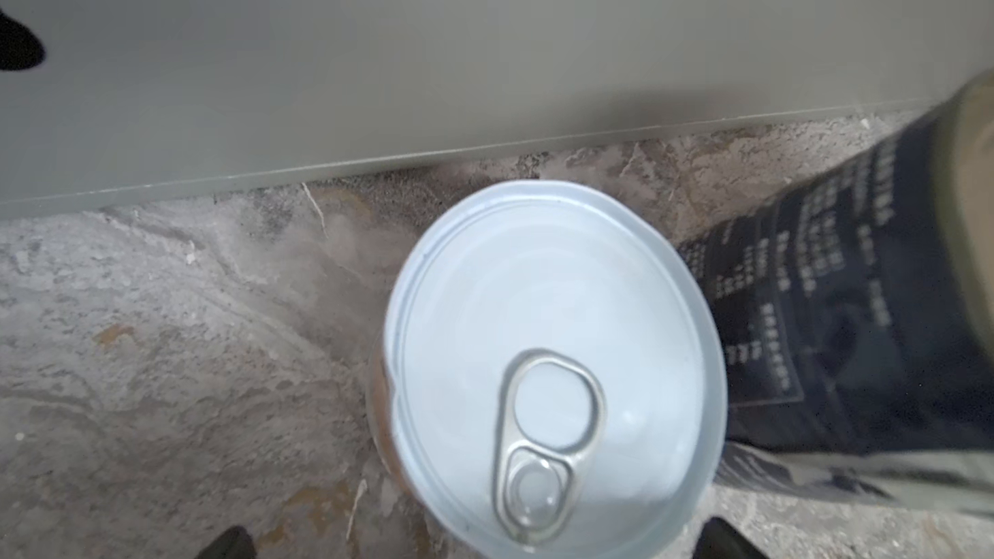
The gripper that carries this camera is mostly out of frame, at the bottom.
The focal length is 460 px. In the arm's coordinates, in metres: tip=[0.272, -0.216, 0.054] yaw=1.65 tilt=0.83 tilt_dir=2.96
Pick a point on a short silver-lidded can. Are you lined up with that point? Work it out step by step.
Short silver-lidded can: pixel (547, 375)
Going straight down, the gripper lands at: (471, 551)
Gap right in the image: about 0.012 m
Gap up in the image: about 0.031 m
Image right, in the arm's axes = (cos(yaw), sin(yaw)) = (cos(1.65), sin(1.65)) = (-0.079, 0.997)
Image up, in the arm's axes = (-sin(yaw), cos(yaw)) = (-0.997, -0.079)
Move = gap right * image right + gap up * image up = 0.012 * (-0.079, 0.997) + 0.031 * (-0.997, -0.079) = (-0.032, 0.010) m
New position = tip + move = (0.272, -0.216) + (-0.032, 0.010) = (0.240, -0.206) m
Distance to move = sqrt((-0.032)^2 + 0.010^2) = 0.034 m
Lined up (within 0.02 m)? 0.034 >= 0.02, so no
